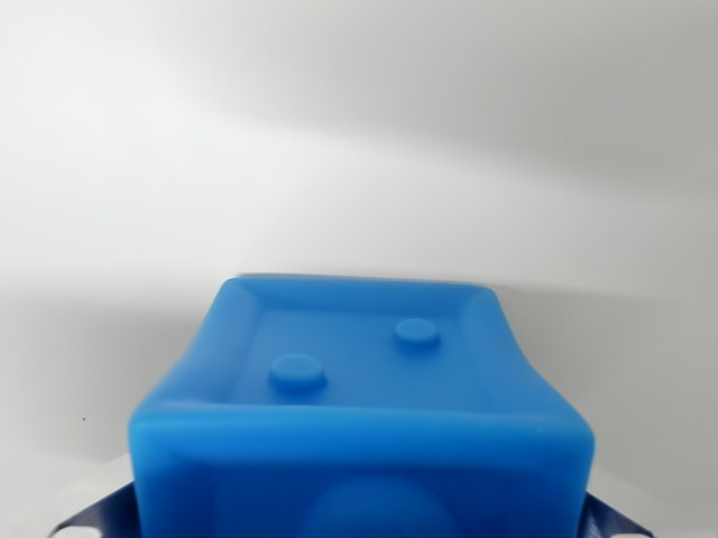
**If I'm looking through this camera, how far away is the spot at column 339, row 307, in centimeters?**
Maybe 9.9 cm.

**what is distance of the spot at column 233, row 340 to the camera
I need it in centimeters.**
Estimated at 8.6 cm.

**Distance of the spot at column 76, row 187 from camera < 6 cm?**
No

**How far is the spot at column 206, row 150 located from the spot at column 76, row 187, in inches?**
roughly 1.0 in

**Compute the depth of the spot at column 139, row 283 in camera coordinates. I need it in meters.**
Roughly 0.113 m from the viewpoint.

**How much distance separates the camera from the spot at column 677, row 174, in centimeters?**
I'd estimate 10.7 cm.

